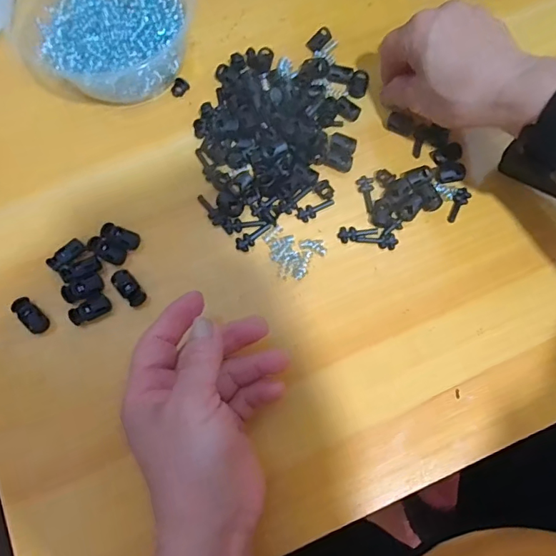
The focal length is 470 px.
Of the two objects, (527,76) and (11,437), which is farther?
(11,437)

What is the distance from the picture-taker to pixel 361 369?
0.315 meters

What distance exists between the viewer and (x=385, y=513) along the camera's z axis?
723 millimetres

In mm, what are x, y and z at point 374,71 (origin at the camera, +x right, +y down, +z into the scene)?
(78, -168, 380)

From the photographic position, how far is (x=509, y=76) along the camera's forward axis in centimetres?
27.4

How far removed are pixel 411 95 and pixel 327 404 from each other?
21.9 centimetres

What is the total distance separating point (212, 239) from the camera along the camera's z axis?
0.347 meters

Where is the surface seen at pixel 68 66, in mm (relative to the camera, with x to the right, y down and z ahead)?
(-157, -159, 359)

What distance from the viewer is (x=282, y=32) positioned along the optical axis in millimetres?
402

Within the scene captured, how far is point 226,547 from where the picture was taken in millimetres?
216

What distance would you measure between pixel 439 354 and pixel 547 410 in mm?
81

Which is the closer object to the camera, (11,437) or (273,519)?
(273,519)

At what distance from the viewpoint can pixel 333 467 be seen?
0.978 feet

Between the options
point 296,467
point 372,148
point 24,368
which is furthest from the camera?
point 372,148

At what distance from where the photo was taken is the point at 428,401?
1.007 feet

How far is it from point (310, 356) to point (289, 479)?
0.078 metres

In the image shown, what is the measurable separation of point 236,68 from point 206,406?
28.0 centimetres

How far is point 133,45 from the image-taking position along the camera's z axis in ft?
1.217

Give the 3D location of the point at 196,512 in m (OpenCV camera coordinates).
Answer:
(-0.037, 0.106, 0.213)

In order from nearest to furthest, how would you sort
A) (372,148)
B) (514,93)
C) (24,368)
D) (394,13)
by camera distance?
(514,93) < (24,368) < (372,148) < (394,13)

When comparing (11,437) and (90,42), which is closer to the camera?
(11,437)

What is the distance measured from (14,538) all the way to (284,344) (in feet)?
0.679

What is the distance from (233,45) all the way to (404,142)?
16.8 centimetres
